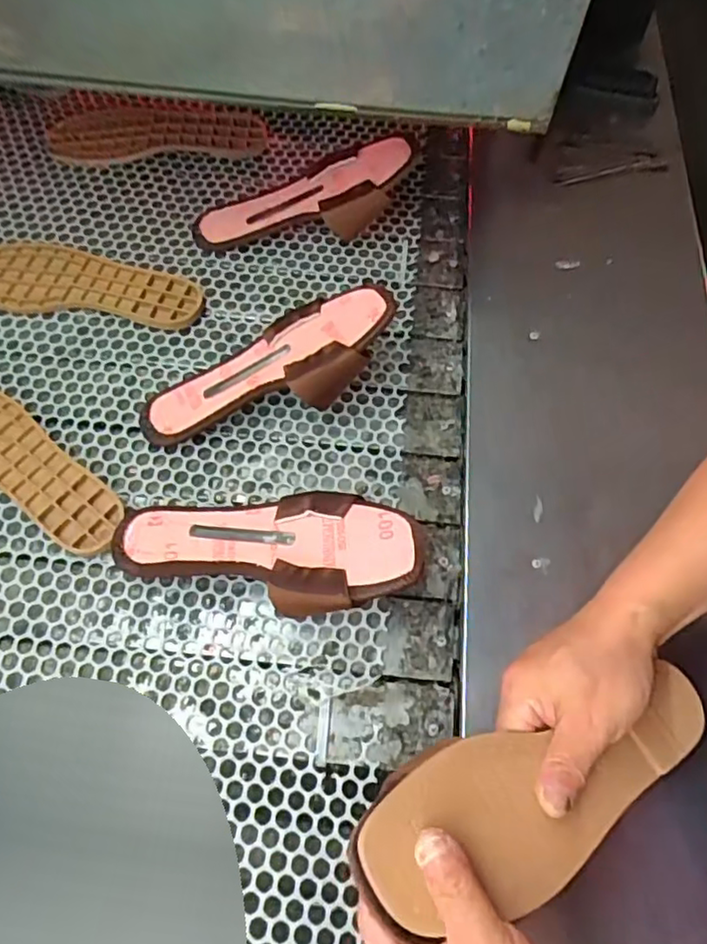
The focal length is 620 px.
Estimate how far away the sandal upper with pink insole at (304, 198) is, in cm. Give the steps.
Edges: (197, 245), (414, 149)
Physical size ≈ 25.1 cm
Size in pixels = sqrt((414 - 197)^2 + (245 - 149)^2) = 237 px
Distance = focal length * physical size / size in pixels = 620 * 25.1 / 237 = 65.7 cm
